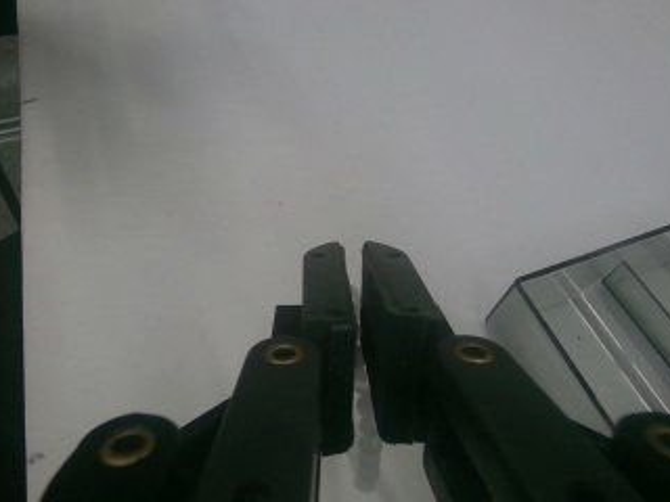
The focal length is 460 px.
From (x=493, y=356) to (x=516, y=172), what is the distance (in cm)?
20.4

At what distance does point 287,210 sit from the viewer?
0.23 m

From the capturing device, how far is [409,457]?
6.70 inches

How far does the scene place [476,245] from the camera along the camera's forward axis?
0.732ft

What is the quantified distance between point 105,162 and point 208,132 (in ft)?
0.18

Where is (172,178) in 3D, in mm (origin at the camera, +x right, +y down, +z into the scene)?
(-84, -37, 229)

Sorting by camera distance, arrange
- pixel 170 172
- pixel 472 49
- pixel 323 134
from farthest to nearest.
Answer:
pixel 472 49 > pixel 323 134 > pixel 170 172

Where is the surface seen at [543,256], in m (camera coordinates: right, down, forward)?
(0.099, 0.002, 0.224)

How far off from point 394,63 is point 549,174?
117 millimetres

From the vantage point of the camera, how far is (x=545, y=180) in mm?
249

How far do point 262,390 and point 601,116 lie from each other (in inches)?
11.61

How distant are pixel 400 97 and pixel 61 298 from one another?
0.21 m

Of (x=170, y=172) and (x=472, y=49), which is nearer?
(x=170, y=172)

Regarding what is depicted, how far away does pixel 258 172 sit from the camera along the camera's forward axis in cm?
23.6

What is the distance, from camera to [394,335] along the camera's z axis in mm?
73

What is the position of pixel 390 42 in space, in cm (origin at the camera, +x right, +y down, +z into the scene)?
(3.6, -13.8, 30.4)

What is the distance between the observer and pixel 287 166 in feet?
0.79

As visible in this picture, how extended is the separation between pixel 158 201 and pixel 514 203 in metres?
0.18

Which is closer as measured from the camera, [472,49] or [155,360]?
[155,360]

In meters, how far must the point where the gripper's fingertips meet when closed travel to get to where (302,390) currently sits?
0.05

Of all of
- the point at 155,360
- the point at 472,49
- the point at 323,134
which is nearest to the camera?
the point at 155,360

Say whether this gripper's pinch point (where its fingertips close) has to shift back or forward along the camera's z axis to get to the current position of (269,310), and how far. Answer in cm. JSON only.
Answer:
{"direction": "forward", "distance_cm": 8.2}

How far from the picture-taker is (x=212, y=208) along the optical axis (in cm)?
22.1

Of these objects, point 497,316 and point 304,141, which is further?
point 304,141

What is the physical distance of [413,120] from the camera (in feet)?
0.87

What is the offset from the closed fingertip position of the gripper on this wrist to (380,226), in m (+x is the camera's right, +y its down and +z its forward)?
(0.021, -0.018, 0.111)

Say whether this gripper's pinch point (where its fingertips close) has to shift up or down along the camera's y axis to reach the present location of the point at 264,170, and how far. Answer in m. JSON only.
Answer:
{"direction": "up", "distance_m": 0.049}
